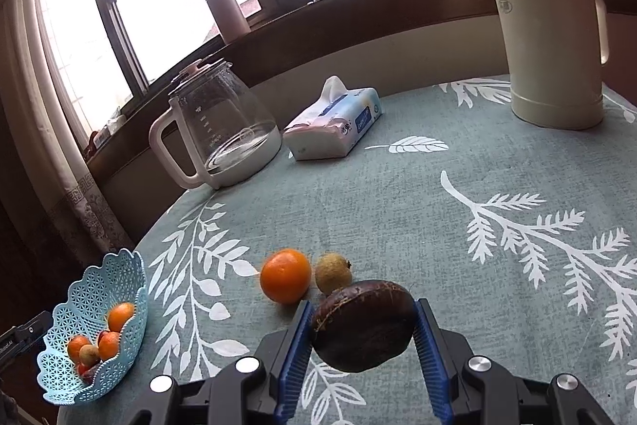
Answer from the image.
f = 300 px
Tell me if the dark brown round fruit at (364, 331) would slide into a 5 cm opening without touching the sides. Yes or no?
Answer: yes
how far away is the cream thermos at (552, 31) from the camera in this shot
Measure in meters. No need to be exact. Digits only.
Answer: 0.21
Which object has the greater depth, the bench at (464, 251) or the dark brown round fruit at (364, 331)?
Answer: bench
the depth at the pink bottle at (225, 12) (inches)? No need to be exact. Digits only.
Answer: 18
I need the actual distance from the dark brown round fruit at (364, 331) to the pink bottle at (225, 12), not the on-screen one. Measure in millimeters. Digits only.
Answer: 690
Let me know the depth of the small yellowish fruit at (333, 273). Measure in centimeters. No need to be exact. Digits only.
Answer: 20
